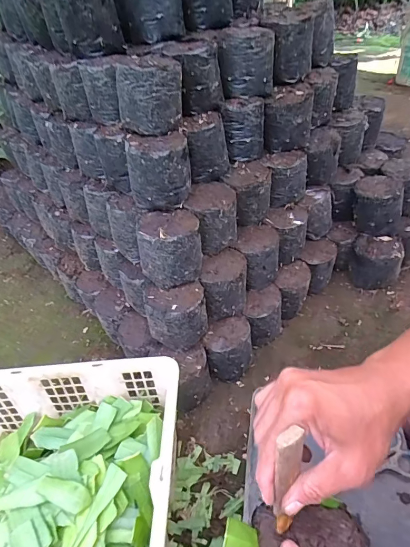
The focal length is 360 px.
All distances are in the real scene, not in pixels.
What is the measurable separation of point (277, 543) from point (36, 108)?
32.80 inches

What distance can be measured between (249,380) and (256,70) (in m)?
0.53

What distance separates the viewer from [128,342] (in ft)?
2.04

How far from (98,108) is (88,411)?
476 millimetres

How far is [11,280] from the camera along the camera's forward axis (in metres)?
0.91

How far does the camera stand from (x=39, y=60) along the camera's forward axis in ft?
2.18

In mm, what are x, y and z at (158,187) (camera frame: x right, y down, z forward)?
(-71, -129, 539)

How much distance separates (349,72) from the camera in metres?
0.72

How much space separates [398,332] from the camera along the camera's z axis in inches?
27.36

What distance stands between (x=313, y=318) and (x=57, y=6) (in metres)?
0.71

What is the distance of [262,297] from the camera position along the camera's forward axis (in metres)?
0.67

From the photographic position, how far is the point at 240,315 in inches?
25.03

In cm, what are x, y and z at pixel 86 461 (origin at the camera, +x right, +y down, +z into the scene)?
(-14.9, 23.7, 44.8)

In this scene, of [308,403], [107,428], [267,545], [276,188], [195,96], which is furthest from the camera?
[276,188]

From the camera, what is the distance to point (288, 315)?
0.74m

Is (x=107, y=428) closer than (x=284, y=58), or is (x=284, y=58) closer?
(x=107, y=428)

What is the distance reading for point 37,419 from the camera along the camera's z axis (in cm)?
53.8

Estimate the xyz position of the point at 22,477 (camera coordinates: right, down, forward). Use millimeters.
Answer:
(-221, 247, 432)

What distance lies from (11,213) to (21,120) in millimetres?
269

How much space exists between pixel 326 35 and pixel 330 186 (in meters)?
0.28

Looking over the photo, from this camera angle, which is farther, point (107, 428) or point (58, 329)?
point (58, 329)

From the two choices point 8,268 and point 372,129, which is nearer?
point 372,129

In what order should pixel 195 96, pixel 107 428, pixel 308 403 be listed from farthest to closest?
1. pixel 195 96
2. pixel 107 428
3. pixel 308 403
